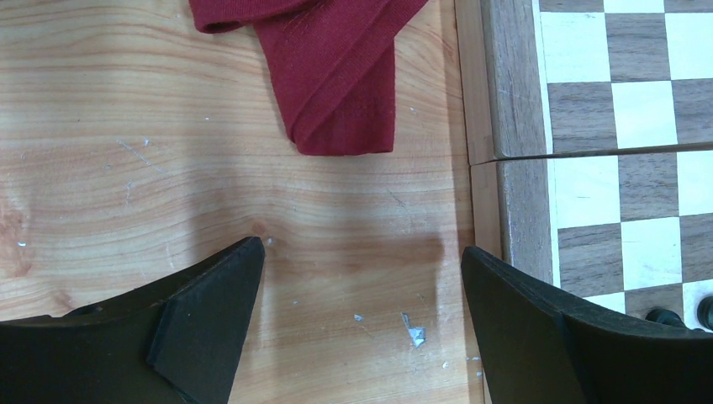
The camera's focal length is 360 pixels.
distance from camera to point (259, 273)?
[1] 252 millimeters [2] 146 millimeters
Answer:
[2] 146 millimeters
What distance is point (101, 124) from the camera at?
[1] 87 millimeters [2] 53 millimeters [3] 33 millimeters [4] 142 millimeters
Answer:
[4] 142 millimeters
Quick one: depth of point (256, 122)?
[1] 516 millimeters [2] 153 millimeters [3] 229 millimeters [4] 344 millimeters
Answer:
[2] 153 millimeters
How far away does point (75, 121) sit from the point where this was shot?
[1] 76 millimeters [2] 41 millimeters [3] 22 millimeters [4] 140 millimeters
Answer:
[4] 140 millimeters
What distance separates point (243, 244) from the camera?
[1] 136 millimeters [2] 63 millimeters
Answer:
[1] 136 millimeters
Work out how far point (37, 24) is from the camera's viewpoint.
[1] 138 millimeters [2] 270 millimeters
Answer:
[1] 138 millimeters
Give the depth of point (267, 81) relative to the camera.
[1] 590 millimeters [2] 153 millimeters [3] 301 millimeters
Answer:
[2] 153 millimeters
